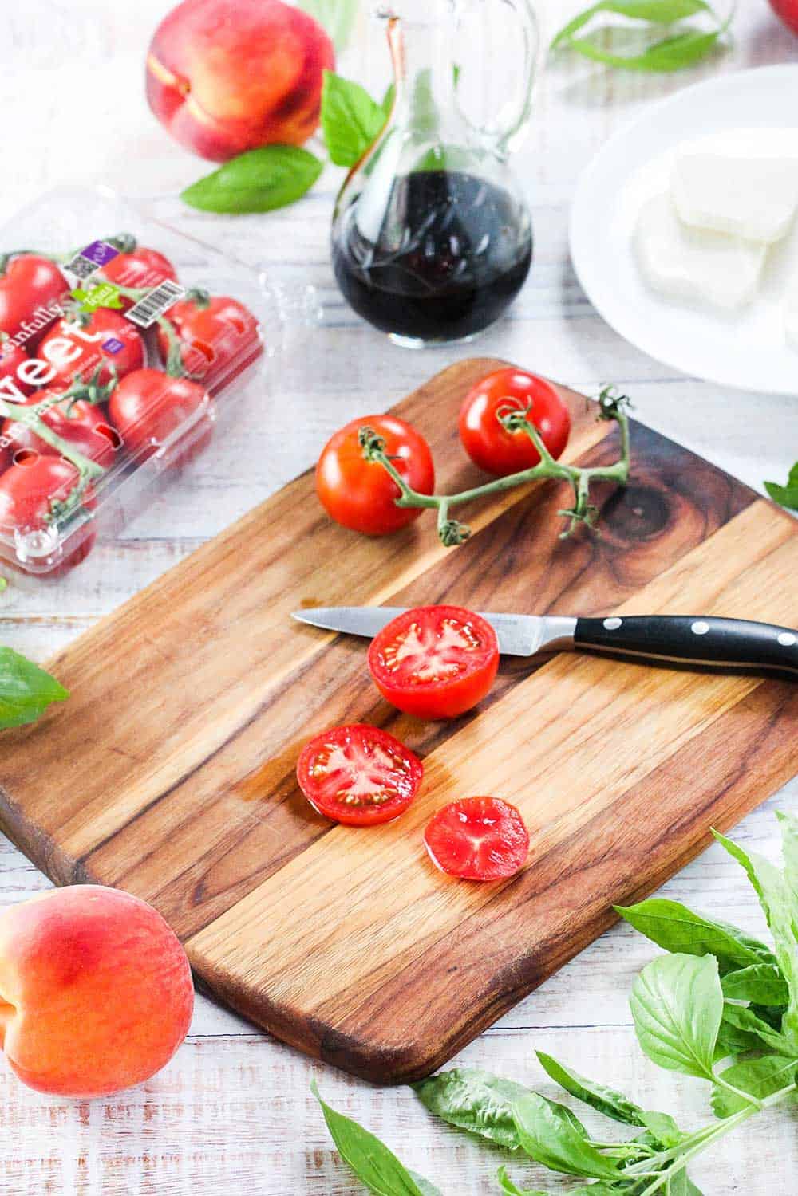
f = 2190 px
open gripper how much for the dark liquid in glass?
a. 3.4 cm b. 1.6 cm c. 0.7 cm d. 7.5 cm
d. 7.5 cm
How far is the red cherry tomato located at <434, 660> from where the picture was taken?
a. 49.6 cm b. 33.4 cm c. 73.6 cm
c. 73.6 cm
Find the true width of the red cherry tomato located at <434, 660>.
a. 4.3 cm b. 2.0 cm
a. 4.3 cm
